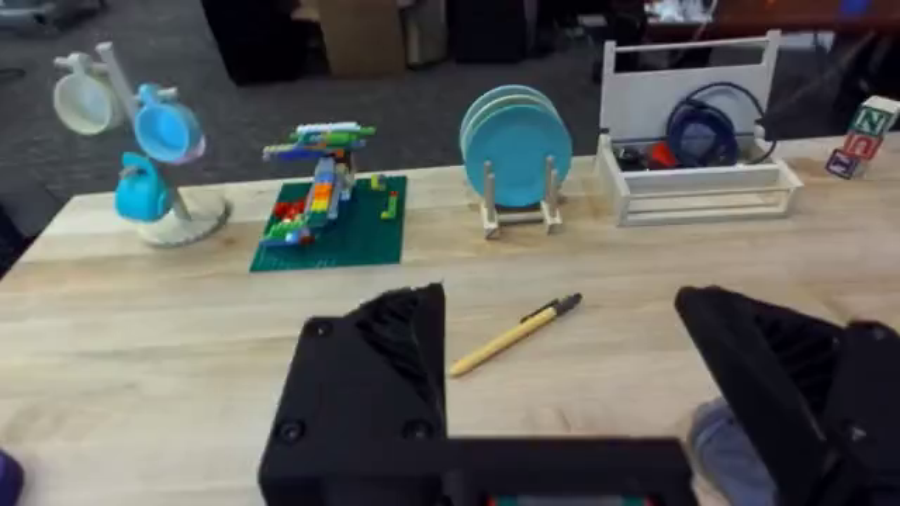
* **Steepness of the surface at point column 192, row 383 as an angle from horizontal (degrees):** 0
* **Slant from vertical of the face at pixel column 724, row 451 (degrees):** 18
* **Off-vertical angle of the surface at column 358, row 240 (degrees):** 88
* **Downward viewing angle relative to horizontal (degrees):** 42
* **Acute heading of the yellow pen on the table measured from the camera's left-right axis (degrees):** 35
